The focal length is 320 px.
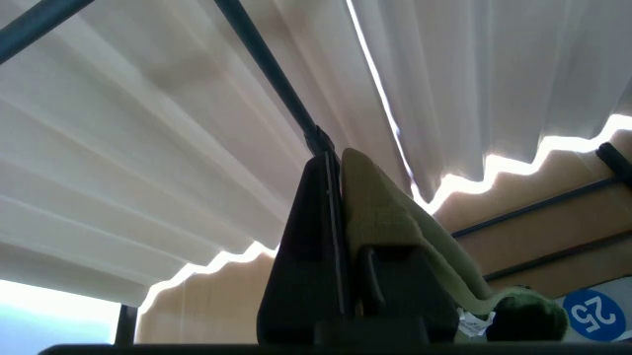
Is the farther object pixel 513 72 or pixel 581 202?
pixel 581 202

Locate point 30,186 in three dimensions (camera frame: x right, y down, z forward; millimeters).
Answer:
(-737, 24, 836)

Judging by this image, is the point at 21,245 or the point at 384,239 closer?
the point at 384,239

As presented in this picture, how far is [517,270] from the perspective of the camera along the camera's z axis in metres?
0.995

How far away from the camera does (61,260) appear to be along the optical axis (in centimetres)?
117.5

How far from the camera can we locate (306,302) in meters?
0.073

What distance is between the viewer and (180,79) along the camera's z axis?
63.3 centimetres

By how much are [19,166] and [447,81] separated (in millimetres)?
1042

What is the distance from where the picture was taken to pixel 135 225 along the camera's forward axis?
107.7cm

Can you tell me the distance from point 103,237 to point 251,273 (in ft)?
1.868

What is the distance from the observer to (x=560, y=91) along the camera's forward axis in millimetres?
870

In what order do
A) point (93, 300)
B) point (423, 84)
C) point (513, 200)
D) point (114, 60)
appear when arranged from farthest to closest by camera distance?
point (93, 300) → point (513, 200) → point (423, 84) → point (114, 60)

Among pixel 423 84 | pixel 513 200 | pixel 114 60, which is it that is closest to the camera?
pixel 114 60

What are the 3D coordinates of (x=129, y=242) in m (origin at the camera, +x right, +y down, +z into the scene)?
(-0.661, 0.233, 1.161)

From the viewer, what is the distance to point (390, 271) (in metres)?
0.082

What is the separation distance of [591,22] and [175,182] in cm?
108.1

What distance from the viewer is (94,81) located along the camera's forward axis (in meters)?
0.626

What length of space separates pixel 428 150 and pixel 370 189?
945 millimetres

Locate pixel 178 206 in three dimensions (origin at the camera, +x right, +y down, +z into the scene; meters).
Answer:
(-0.433, 0.093, 1.036)

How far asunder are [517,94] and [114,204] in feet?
3.847

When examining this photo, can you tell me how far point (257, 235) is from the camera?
128.7 centimetres

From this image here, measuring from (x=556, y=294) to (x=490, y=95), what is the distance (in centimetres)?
61.1

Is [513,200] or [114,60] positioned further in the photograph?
[513,200]
